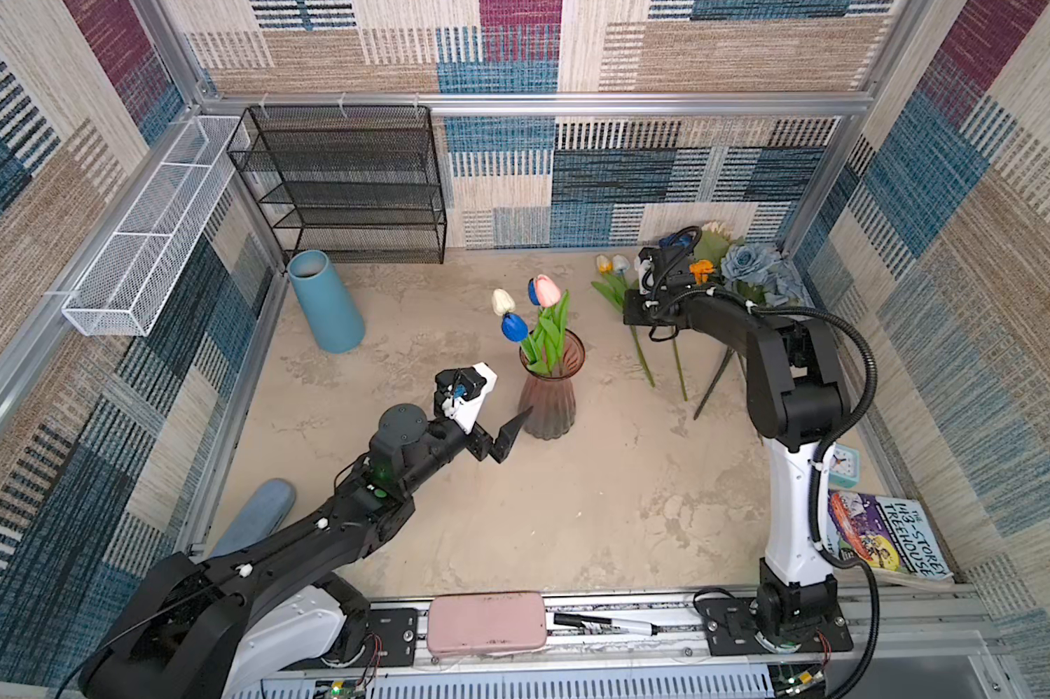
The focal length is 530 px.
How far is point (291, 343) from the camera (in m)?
1.088
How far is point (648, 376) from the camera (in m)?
1.023
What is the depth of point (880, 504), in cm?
85.1
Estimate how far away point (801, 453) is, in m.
0.610
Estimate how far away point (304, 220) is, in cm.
116.9
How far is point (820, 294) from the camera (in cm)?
117.5
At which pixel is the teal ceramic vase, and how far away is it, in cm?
(323, 301), 92.0 cm
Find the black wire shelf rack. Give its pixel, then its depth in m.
(347, 183), 1.125 m
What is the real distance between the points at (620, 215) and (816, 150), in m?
0.417
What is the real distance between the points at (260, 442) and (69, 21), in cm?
67.5
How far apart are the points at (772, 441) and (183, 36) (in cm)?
107.4
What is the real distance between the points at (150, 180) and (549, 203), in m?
0.739
